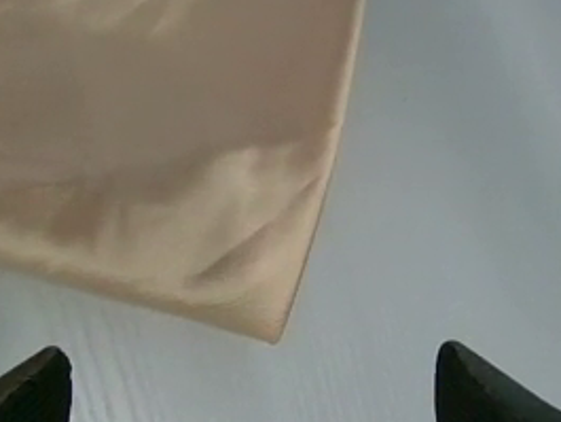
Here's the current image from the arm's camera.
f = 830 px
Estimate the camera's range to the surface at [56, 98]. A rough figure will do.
~26 cm
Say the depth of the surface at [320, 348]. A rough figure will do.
~30 cm
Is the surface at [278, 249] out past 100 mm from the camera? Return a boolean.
True
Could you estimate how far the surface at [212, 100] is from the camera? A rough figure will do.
~29 cm
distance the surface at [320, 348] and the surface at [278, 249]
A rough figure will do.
~4 cm
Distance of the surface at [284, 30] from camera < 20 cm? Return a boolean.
False
